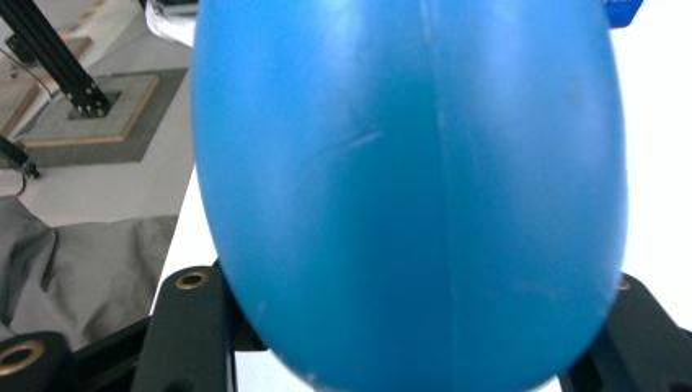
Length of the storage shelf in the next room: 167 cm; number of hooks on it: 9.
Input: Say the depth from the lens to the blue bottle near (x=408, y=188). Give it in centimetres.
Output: 4.7 cm
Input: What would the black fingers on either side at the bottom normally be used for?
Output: They are normally used for gripping and holding objects.
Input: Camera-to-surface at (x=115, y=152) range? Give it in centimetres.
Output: 131.4 cm
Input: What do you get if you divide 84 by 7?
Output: Dividing 84 by 7 gives 12.
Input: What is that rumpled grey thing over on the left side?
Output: It's a piece of grey fabric with soft folds in it.
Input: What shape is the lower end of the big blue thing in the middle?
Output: Its lower end is smoothly rounded, like the end of an oval.
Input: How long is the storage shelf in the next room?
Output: 167 cm
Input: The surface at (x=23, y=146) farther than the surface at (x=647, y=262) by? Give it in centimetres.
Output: 117.4 cm
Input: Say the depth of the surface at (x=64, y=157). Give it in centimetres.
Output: 132.4 cm
